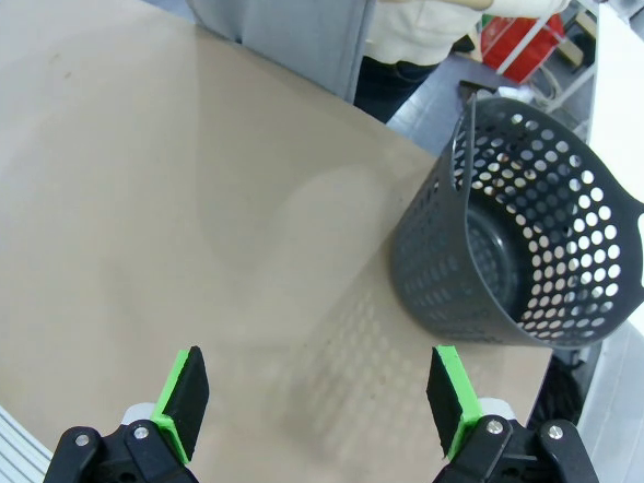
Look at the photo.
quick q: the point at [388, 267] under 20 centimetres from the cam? no
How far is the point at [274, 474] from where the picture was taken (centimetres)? about 37.8 centimetres
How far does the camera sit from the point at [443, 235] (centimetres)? about 31.3 centimetres
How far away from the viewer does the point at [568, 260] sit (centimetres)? about 42.4 centimetres
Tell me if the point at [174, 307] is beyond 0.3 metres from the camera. yes
